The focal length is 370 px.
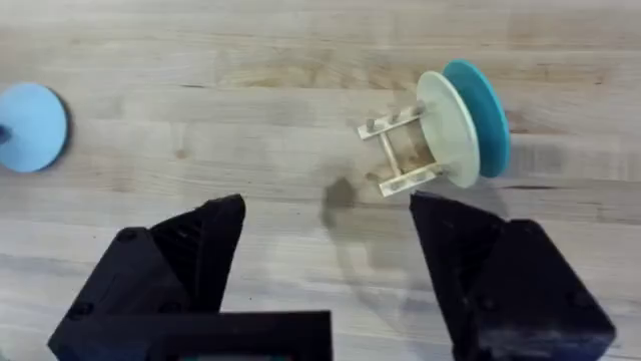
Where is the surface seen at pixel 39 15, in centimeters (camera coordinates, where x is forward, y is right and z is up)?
(48.4, -37.7, 21.1)

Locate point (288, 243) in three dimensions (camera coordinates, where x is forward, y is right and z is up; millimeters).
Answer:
(431, -42, -80)

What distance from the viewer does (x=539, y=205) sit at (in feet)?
1.29

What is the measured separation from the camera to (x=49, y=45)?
1.577ft

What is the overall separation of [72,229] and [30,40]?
0.26 m

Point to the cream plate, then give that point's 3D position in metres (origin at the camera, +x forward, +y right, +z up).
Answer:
(448, 128), at (0.337, 0.113, 0.043)

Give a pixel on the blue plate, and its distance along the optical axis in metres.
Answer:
[32, 127], 0.477 metres

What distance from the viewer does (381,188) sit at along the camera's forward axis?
1.323 ft

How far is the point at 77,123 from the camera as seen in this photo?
473 millimetres

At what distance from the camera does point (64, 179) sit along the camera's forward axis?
0.47m

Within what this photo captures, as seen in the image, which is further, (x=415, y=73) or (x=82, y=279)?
(x=82, y=279)

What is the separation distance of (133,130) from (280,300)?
0.917ft

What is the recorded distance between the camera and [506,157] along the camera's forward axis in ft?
0.99

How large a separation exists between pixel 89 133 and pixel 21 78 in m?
0.13

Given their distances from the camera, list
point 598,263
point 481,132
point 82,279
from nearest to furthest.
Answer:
point 481,132
point 598,263
point 82,279

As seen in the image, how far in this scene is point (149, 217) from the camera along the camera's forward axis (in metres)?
0.46

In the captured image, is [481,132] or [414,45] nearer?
[481,132]

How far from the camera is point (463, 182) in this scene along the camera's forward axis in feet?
1.12

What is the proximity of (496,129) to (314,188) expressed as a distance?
0.674 ft

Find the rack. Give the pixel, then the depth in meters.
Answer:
(400,153), 0.413 meters
